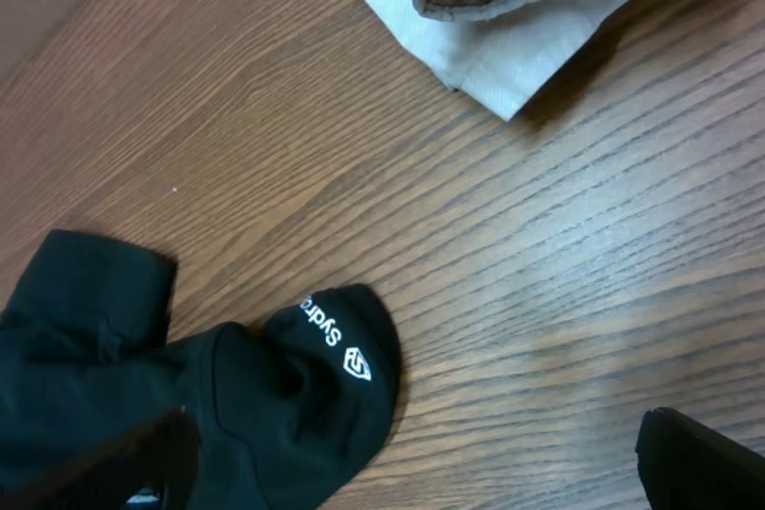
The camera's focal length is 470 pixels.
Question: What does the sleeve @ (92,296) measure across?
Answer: 88 mm

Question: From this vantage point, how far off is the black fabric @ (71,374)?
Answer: 315 mm

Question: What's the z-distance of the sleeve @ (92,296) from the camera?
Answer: 339 mm

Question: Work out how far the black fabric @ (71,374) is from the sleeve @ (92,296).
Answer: 57 mm

